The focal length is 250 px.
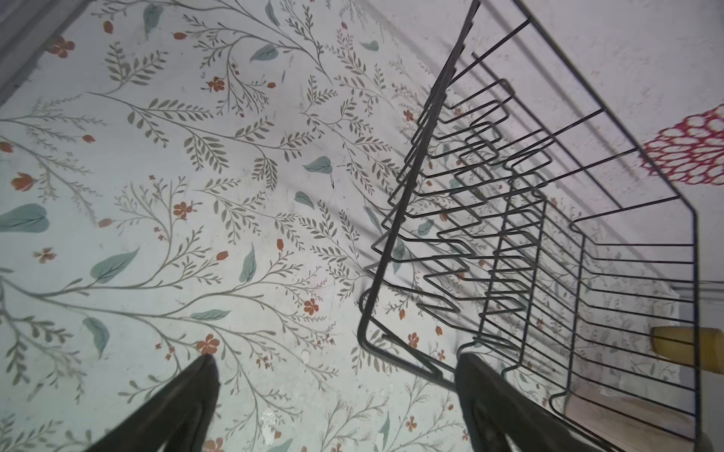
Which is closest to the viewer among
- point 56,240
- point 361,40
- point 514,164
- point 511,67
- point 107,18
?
point 56,240

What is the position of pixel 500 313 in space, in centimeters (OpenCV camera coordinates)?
(22.0, 11.6, 34.8)

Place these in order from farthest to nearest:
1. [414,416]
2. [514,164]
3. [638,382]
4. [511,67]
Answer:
[638,382], [514,164], [511,67], [414,416]

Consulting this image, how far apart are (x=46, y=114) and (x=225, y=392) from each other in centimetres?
23.9

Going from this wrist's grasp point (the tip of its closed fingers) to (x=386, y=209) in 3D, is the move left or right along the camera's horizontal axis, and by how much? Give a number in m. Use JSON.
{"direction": "right", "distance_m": 0.053}

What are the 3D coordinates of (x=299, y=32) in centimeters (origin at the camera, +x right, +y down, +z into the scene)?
(-4.5, -19.7, 27.8)

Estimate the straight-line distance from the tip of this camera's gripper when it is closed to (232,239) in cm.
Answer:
16.6

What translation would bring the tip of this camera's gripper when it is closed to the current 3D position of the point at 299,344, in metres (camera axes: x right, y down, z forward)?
(-0.038, 0.054, 0.142)

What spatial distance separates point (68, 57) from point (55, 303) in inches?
6.86

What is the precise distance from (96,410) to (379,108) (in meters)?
0.359

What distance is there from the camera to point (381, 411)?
26.1 centimetres

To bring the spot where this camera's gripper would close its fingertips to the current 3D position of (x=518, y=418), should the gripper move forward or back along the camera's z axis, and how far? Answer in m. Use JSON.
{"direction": "back", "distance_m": 0.030}

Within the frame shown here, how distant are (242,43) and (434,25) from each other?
25.5cm

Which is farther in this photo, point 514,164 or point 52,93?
point 514,164

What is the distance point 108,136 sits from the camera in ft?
0.651

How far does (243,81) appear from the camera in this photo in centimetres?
24.6

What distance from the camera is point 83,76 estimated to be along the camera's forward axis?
0.197m

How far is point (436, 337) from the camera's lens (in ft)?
0.985

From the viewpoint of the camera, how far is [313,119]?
271 mm

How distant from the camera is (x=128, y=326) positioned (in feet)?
0.621

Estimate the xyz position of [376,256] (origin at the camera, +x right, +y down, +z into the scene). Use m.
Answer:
(0.040, 0.034, 0.281)

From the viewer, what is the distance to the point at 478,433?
0.269 feet

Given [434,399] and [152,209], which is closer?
[152,209]

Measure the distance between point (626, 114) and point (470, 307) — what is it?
339 mm

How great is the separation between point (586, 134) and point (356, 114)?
0.387 m

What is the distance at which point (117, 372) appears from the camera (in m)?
0.183

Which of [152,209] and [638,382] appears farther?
[638,382]
